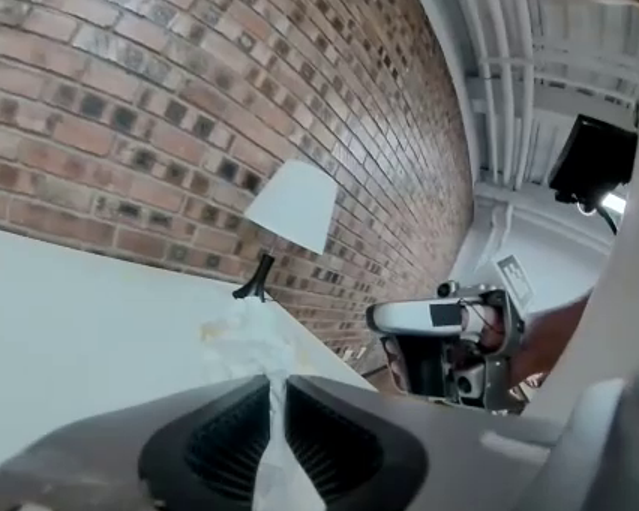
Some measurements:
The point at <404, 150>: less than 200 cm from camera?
yes
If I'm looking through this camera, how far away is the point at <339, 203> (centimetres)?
Maybe 85.0 cm.
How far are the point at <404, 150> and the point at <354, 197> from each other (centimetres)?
That's roughly 41.8 cm.
